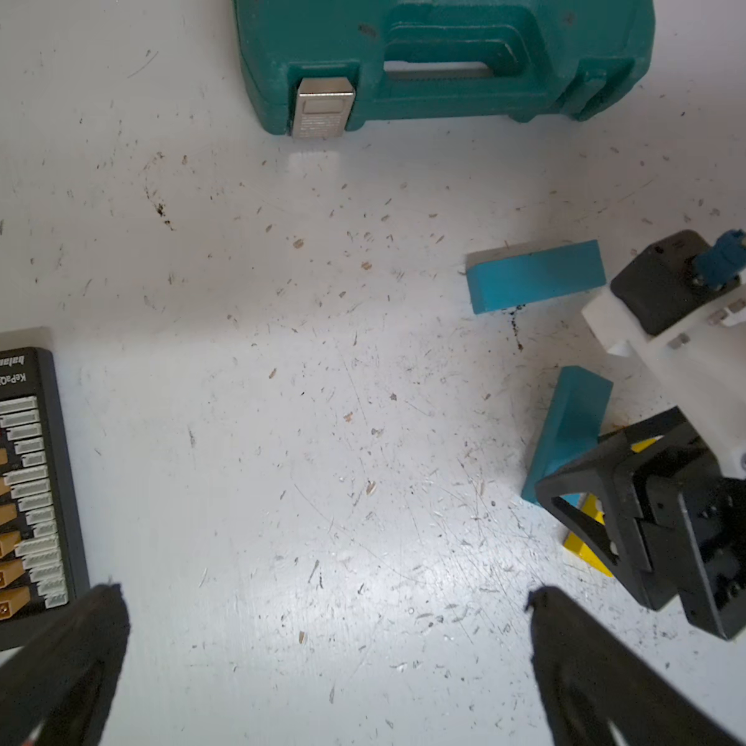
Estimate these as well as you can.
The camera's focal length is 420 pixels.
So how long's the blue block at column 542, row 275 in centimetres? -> 9.4 centimeters
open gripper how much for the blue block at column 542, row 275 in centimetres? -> 2.9 centimeters
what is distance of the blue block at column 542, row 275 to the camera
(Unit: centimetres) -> 27.4 centimeters
